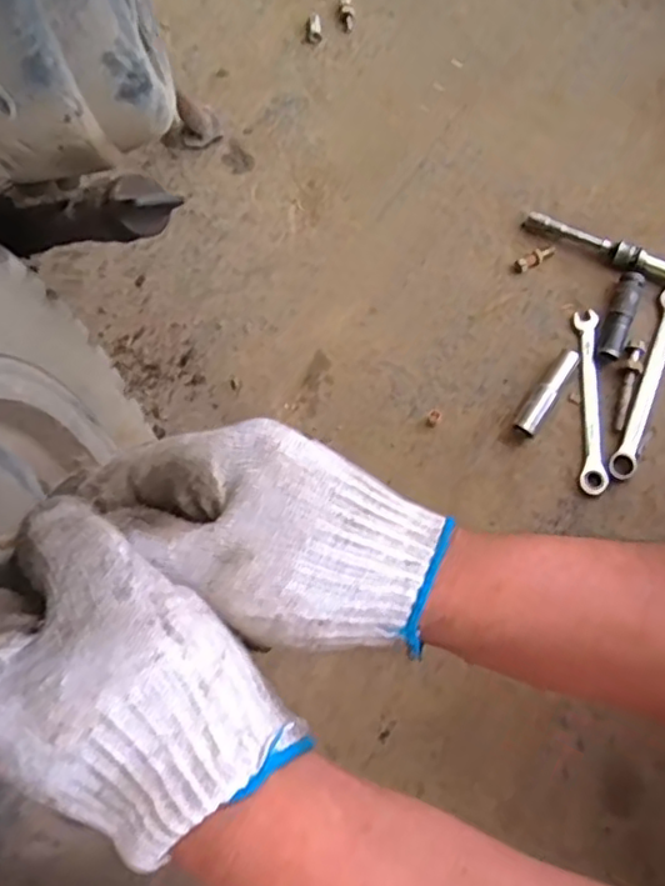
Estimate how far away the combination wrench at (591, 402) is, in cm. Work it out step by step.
Edges: (586, 310), (594, 497)
Real span across the view ~ 15.3 cm
Apparent span = sqrt((594 - 586)**2 + (497 - 310)**2) = 187 px
Focal length ~ 720 px
Distance = focal length * real span / apparent span = 720 * 15.3 / 187 = 58.9 cm
